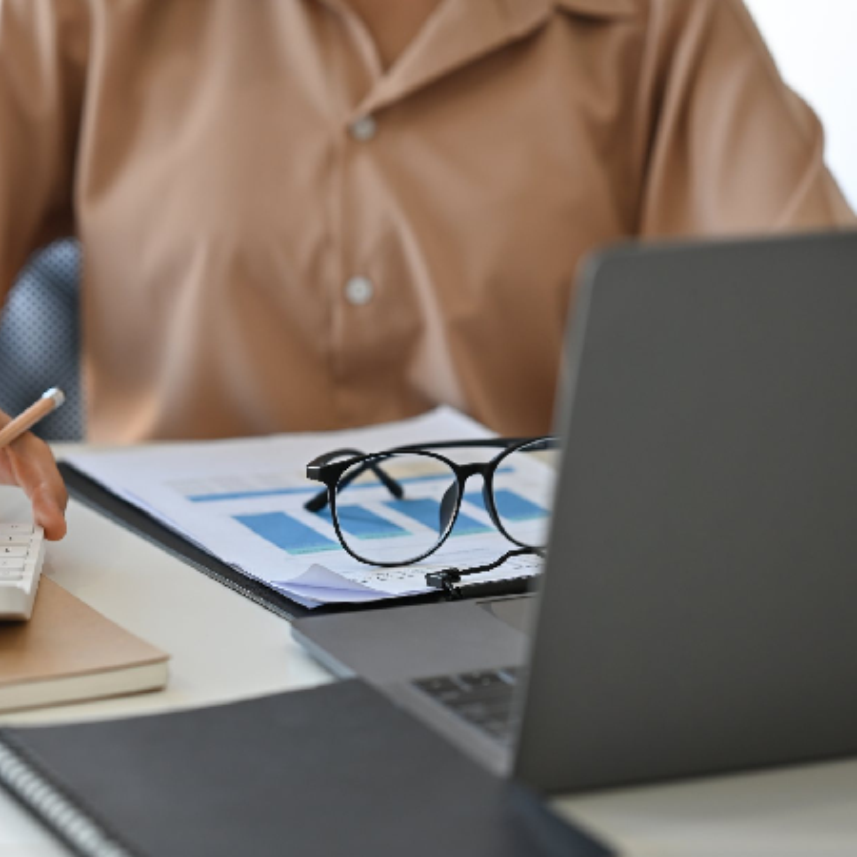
range the wooden pencil @ <0, 438> to the eyeglasses @ <435, 498> - 218 millimeters
farther from camera (the wooden pencil vs the laptop keyboard) - the wooden pencil
depth reading for the eyeglasses - 985 millimeters
